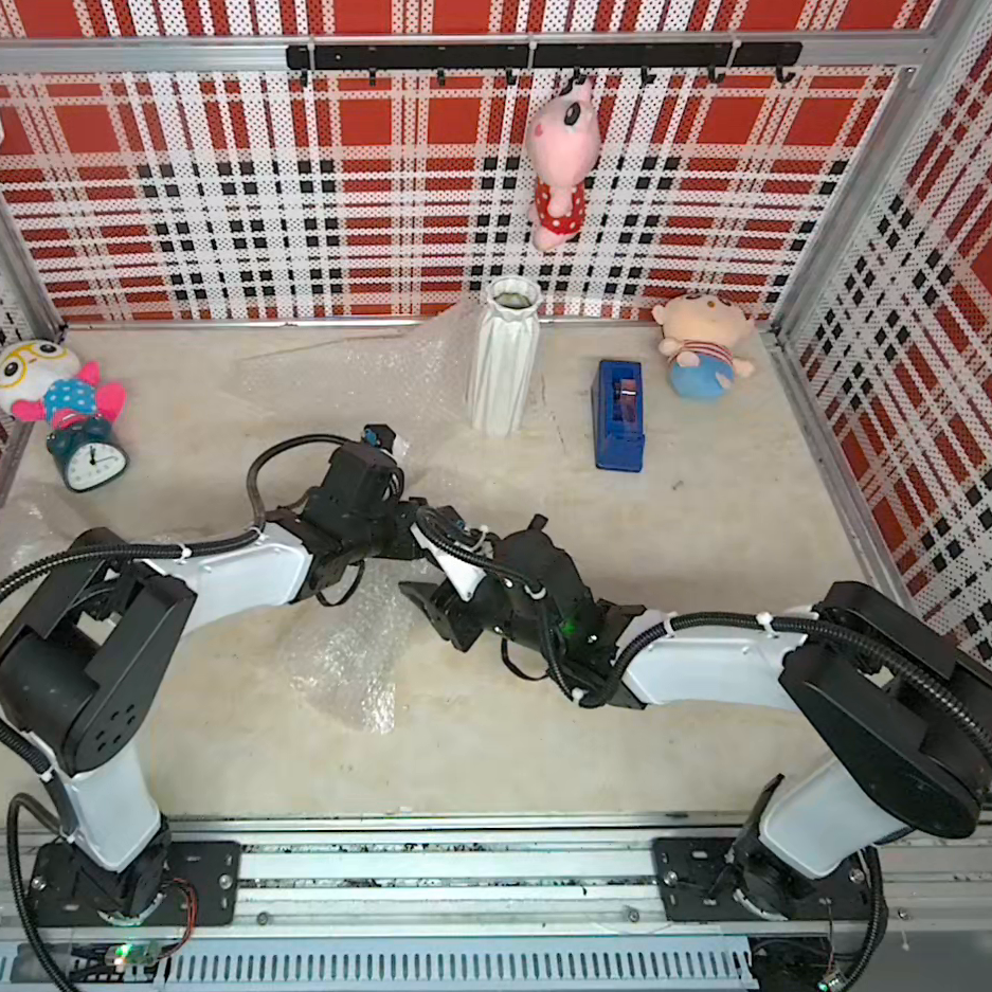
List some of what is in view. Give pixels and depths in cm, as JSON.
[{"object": "white pink owl plush", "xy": [37, 381], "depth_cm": 107.9}, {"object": "aluminium base rail", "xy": [330, 911], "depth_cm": 74.3}, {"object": "plush doll blue pants", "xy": [703, 338], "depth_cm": 114.3}, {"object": "blue tape dispenser", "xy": [620, 442], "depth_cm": 102.2}, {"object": "teal alarm clock", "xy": [89, 454], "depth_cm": 101.5}, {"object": "pink hanging plush toy", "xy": [561, 167], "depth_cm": 93.9}]
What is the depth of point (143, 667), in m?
0.479
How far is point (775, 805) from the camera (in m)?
0.640
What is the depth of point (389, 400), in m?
1.105
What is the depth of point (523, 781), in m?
0.821
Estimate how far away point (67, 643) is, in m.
0.502
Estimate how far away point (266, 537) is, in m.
0.657
